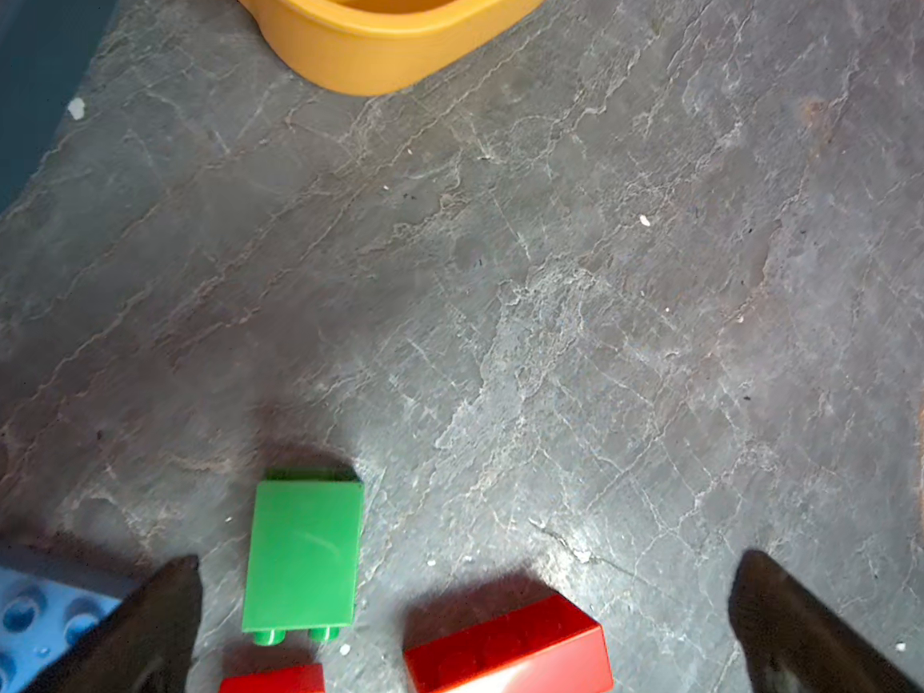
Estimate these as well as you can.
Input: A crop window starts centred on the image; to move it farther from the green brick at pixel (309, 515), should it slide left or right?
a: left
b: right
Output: b
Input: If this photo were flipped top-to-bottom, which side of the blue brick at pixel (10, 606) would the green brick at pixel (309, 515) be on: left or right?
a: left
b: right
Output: b
